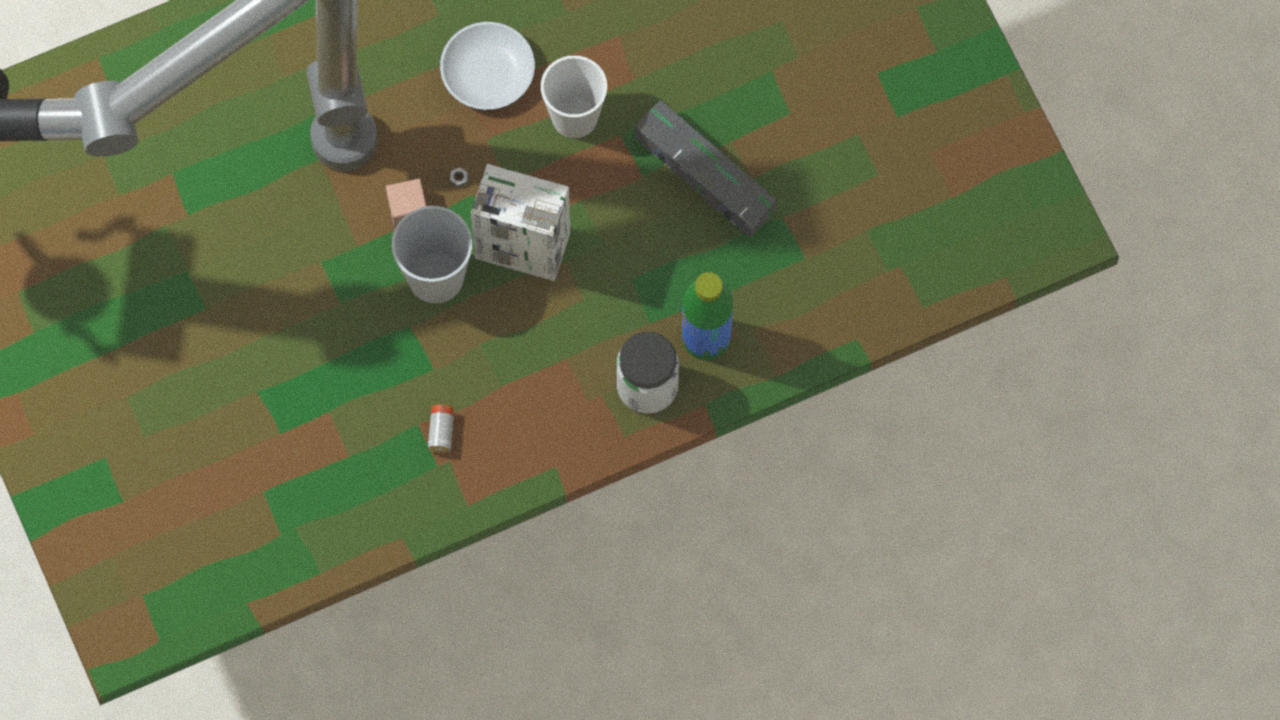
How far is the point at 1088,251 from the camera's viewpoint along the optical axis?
214.03 inches

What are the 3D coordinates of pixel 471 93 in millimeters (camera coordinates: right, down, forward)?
(-198, -313, 5492)

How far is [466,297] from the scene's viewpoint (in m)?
5.417

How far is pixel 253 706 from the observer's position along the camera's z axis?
19.928 ft

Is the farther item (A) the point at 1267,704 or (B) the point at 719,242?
(A) the point at 1267,704

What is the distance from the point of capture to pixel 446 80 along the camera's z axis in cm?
548.0

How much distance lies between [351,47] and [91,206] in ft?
1.493

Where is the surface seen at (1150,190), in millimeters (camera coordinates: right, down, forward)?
(688, -228, 6307)

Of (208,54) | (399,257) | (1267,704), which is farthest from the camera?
(1267,704)

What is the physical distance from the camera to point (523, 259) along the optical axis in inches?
211.97

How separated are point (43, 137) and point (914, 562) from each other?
1.549 m

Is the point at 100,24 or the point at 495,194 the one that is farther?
the point at 100,24

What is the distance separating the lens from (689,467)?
6180 mm

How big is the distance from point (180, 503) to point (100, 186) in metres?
0.400

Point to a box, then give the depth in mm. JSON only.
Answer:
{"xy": [521, 222], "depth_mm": 5284}

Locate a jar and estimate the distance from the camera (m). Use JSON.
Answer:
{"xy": [647, 372], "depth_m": 5.283}

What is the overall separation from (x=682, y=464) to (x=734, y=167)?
836 millimetres

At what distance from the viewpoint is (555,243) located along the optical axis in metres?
5.328

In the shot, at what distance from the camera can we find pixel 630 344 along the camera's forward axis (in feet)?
17.367
